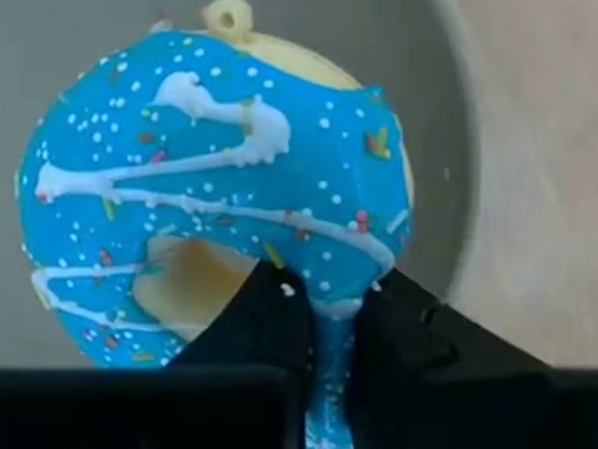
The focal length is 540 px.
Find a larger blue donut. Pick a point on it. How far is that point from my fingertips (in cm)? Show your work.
Where the fingertips would meet: at (318, 254), depth ≈ 10.9 cm
Larger blue donut: at (211, 195), depth ≈ 8.6 cm
Ahead = object depth - fingertip depth = 8.6 - 10.9 = -2.3 cm
Right of the fingertips ≈ -1.9 cm
Down from the fingertips ≈ -1.3 cm
Total distance = sqrt(ahead^2 + right^2 + down^2) = sqrt((-2.3)^2 + (-1.9)^2 + (-1.3)^2) = 3.3 cm
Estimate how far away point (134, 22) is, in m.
0.150
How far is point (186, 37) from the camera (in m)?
0.086
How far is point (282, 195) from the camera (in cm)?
8.2
